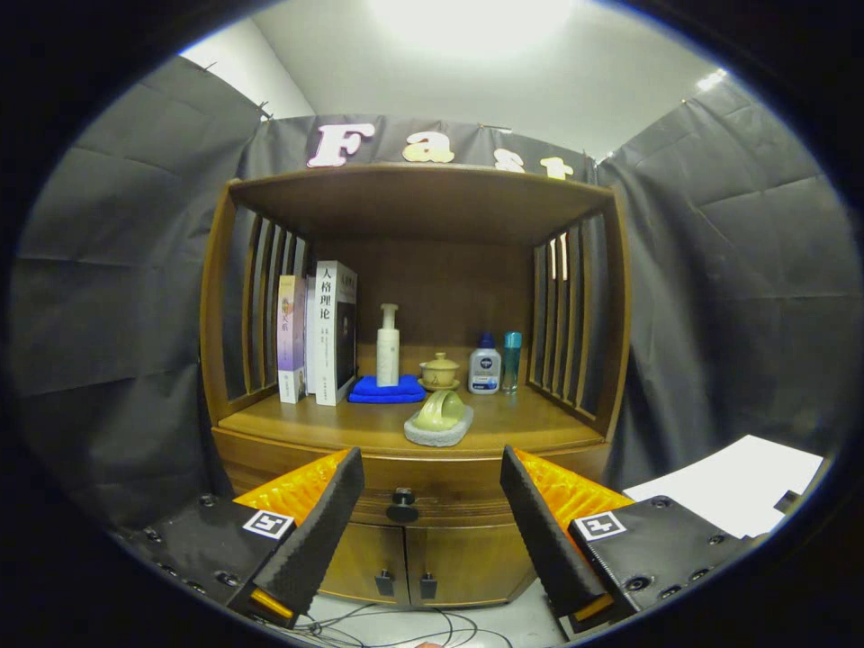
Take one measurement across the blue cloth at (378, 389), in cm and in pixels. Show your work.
Physical size ≈ 12.7 cm
Endpoints: (352, 389), (423, 389)
Size in the image = 423 - 352 = 71 px
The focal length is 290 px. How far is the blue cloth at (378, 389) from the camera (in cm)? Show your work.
Depth = focal length · physical size / size in the image = 290 · 12.7 / 71 = 51.9 cm
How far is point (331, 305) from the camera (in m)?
0.450
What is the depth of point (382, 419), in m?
0.416
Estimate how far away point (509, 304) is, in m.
0.673
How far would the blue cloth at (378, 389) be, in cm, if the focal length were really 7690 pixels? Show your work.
Depth = focal length · physical size / size in the image = 7690 · 12.7 / 71 = 1375.5 cm
